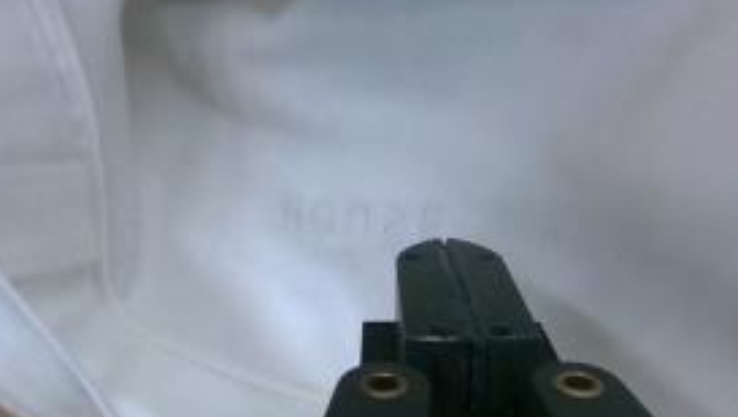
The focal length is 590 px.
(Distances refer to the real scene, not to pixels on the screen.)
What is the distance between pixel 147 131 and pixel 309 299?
7.6 cm

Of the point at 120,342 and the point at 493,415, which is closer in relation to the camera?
the point at 493,415

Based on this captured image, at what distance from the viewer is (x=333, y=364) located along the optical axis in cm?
14.5

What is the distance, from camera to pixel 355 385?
0.069 m

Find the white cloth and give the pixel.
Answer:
[633, 131]

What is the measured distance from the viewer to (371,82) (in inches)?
6.71

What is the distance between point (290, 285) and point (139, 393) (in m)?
0.047

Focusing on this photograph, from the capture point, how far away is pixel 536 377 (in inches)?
2.77

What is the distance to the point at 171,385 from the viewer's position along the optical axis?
0.149 metres

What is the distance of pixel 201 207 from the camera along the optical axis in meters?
0.177

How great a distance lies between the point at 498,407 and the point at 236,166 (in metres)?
0.124

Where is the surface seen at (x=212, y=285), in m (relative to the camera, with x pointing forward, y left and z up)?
(0.167, 0.044, -0.022)

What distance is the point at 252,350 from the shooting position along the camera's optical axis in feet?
0.505

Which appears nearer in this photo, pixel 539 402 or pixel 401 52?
pixel 539 402

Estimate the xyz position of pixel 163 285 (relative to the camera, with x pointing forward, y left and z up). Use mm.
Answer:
(170, 59, -22)

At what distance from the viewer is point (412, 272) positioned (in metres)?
0.100

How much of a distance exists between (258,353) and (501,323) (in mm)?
90
